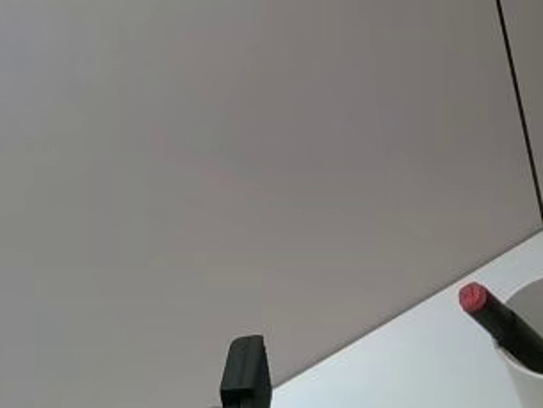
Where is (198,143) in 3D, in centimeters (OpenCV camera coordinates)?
(-4.7, -4.1, 47.6)

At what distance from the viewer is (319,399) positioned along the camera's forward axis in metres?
0.521

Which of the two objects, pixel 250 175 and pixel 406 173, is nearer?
pixel 250 175

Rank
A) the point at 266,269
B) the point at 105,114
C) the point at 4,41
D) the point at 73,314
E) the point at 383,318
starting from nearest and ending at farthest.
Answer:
the point at 4,41
the point at 105,114
the point at 73,314
the point at 266,269
the point at 383,318

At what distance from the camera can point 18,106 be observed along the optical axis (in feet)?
1.418

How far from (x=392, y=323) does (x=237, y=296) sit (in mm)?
132

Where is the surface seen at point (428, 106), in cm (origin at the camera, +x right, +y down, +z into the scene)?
(12.0, -7.5, 52.7)

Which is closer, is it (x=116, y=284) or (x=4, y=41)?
(x=4, y=41)

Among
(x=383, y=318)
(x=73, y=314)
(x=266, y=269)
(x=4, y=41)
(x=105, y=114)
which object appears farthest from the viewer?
(x=383, y=318)

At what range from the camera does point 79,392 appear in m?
0.502

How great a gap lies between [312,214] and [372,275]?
7.7 cm

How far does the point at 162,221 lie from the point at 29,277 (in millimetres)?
85

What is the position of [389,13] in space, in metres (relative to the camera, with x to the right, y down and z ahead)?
(0.084, -0.137, 0.491)

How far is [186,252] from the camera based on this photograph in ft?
1.632

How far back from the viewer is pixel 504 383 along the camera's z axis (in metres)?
0.472

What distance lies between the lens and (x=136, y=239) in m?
0.483

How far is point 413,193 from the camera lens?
1.796ft

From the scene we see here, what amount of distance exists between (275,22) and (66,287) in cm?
21.6

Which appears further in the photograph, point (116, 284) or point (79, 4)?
point (116, 284)

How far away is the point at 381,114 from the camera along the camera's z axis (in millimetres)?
516

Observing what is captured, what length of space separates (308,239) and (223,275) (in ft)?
0.218

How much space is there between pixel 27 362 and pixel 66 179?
12.1 centimetres

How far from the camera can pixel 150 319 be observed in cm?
50.3
